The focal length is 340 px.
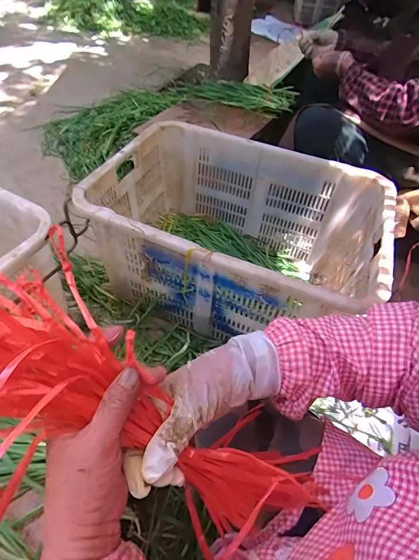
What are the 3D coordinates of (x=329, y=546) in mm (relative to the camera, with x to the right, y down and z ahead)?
(97, 214, 271)

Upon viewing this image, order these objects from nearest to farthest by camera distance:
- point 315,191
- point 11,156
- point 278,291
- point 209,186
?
point 278,291 < point 315,191 < point 209,186 < point 11,156

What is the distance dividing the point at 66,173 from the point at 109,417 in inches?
50.64

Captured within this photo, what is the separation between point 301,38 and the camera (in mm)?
1002

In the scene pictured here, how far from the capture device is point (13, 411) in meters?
0.21

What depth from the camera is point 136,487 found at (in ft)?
0.82

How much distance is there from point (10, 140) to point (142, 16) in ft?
4.90

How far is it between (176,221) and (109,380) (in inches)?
33.29

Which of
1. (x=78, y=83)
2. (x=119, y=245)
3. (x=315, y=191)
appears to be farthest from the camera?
(x=78, y=83)

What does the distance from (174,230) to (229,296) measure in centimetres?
39.7

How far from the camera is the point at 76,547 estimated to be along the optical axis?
0.21 m

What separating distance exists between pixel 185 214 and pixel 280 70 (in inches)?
29.47

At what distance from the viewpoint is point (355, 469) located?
0.36 meters

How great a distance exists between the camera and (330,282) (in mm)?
998

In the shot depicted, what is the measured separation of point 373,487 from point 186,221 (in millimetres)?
877

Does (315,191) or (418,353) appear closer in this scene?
(418,353)

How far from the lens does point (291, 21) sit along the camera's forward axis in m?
2.29

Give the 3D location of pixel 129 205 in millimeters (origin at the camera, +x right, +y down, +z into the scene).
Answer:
(-217, -201, 911)

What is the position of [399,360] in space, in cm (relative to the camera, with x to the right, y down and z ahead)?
(17.5, 7.4, 31.1)

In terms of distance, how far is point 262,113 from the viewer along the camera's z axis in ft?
3.92

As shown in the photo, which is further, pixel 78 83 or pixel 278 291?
pixel 78 83

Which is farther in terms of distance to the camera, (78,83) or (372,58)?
(78,83)

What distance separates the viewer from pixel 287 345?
31.5cm
